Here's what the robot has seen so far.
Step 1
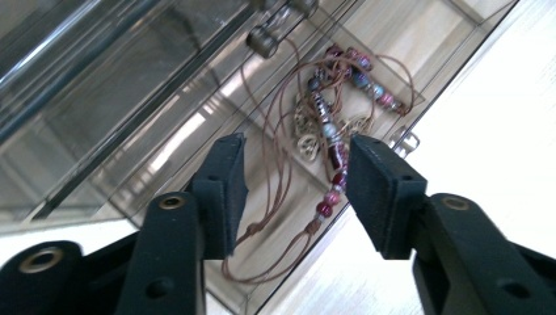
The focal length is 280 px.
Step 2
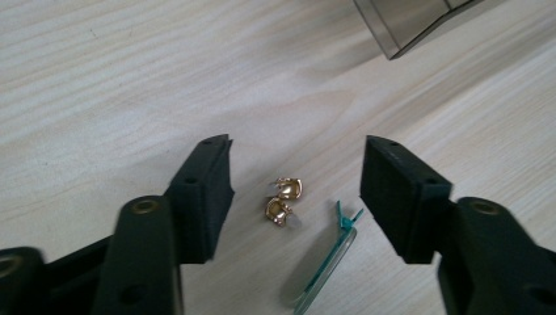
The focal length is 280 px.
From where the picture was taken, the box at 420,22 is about 10.0 cm away.
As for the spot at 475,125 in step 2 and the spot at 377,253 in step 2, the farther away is the spot at 475,125 in step 2.
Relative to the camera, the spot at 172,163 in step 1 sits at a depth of 16.3 cm.
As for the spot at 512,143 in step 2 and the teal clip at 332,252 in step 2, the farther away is the spot at 512,143 in step 2.
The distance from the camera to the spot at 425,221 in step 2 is 7.7 cm.
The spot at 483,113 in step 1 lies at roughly 17.1 cm from the camera.
